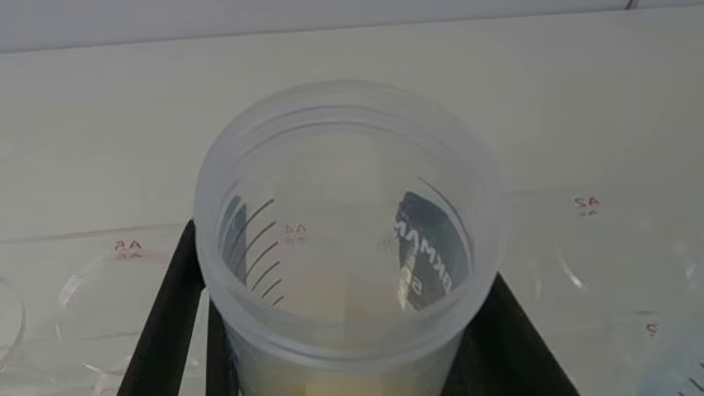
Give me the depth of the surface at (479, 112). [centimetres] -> 31.0 cm.
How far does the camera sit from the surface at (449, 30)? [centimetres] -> 34.6 cm.
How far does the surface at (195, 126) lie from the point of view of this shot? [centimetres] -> 29.2 cm.
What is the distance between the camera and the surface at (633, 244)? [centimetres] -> 27.5 cm.
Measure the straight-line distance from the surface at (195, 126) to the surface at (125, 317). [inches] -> 3.8 in.
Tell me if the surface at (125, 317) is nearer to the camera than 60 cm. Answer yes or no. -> Yes.
